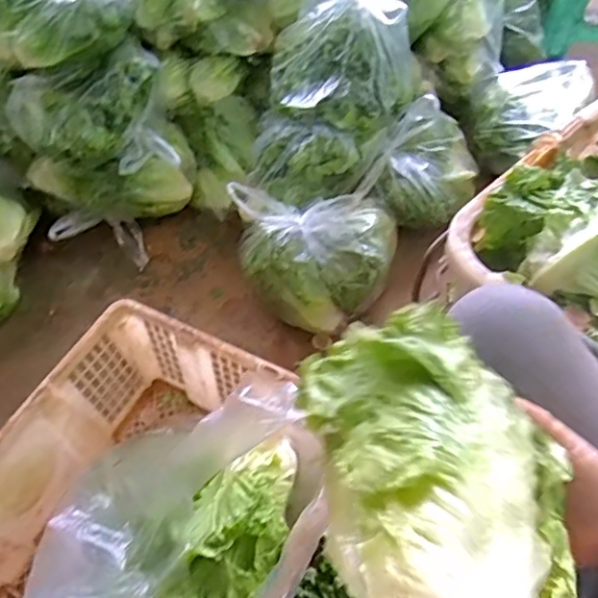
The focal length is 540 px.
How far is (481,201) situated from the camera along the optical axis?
0.592 metres

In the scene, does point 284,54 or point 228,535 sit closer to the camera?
point 228,535

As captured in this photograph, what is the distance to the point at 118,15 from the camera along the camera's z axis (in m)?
0.901

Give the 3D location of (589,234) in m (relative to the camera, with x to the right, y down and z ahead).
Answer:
(0.295, -0.066, 0.551)

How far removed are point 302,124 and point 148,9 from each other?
0.383 m

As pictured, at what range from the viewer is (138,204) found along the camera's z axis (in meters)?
1.025

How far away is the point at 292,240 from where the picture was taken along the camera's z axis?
867 millimetres

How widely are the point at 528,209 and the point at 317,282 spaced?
0.365 meters

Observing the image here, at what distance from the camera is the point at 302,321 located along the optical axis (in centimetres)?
90.2

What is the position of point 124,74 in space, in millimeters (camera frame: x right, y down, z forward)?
(-296, -381, 922)

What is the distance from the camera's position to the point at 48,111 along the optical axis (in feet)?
3.027

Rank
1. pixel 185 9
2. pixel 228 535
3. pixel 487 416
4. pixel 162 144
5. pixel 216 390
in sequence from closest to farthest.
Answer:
pixel 487 416 < pixel 228 535 < pixel 216 390 < pixel 162 144 < pixel 185 9

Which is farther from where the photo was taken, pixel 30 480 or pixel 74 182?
pixel 74 182

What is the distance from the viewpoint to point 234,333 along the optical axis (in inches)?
36.28

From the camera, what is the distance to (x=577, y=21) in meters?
1.309

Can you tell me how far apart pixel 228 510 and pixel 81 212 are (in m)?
0.675

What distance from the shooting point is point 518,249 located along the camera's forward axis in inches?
22.80

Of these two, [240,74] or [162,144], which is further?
[240,74]

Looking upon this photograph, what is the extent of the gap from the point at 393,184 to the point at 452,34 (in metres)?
0.360

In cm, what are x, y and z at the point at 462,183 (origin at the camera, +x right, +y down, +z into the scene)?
(31.6, -22.4, 104.8)

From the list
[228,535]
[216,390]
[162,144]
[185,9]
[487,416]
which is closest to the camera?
[487,416]

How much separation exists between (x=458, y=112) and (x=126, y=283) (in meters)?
0.761

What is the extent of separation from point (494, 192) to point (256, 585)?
477mm
